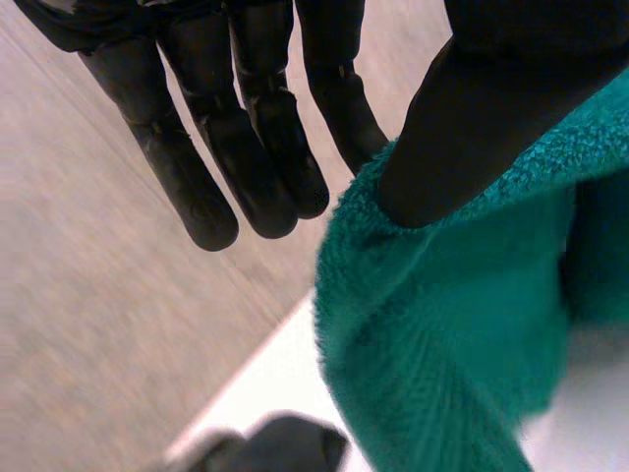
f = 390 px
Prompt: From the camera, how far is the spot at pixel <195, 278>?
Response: 642 mm

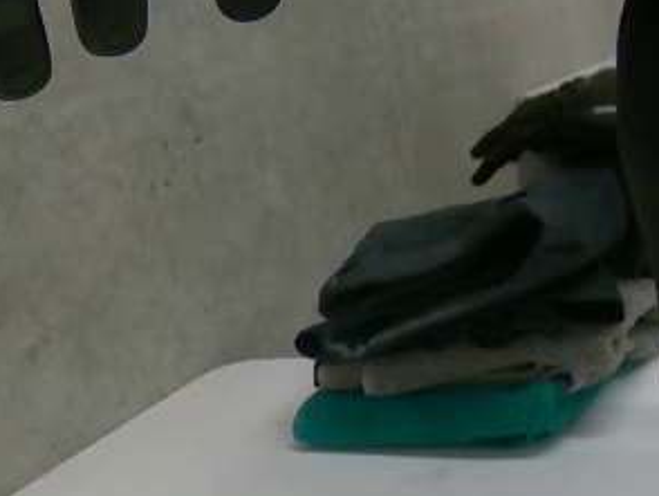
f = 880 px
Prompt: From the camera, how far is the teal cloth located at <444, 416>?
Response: 593 mm

